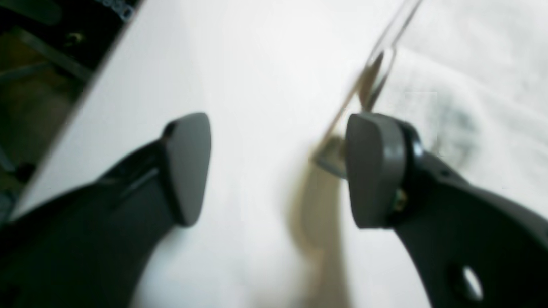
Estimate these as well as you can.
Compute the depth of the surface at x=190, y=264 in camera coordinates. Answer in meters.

0.141m

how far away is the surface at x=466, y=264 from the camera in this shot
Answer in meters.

0.063m

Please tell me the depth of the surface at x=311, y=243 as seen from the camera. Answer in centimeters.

13.0cm

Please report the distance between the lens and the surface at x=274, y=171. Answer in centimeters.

13.7cm

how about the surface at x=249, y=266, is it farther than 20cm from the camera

no

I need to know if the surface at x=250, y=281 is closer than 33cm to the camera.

yes

